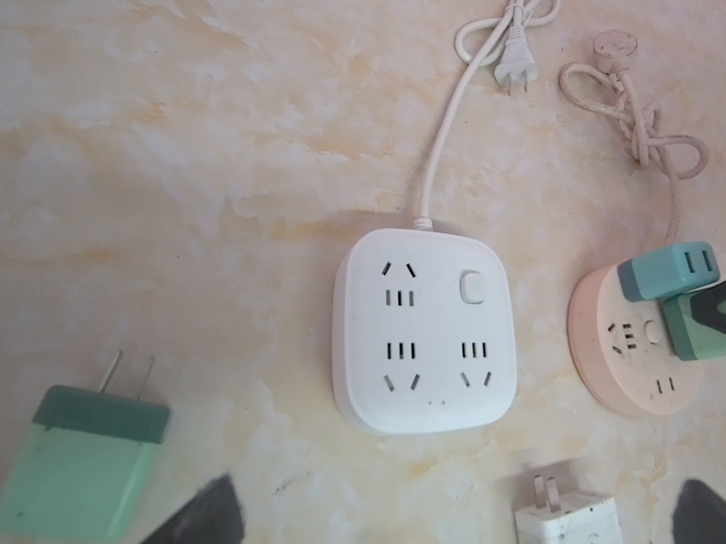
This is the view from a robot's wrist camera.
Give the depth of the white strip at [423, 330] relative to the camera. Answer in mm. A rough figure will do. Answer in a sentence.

The white strip at [423, 330] sits 229mm from the camera.

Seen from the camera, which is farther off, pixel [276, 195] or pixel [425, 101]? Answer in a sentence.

Between pixel [276, 195] and pixel [425, 101], the object deeper in the scene is pixel [425, 101].

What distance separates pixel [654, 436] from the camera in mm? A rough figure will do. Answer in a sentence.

The distance from the camera to pixel [654, 436] comes out to 288mm.

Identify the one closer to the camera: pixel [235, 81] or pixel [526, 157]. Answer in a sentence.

Of pixel [235, 81] and pixel [526, 157], the one in front from the camera's view is pixel [235, 81].

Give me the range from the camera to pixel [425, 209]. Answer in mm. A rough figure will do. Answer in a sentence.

Along the camera's viewing axis, pixel [425, 209] is 262mm out.

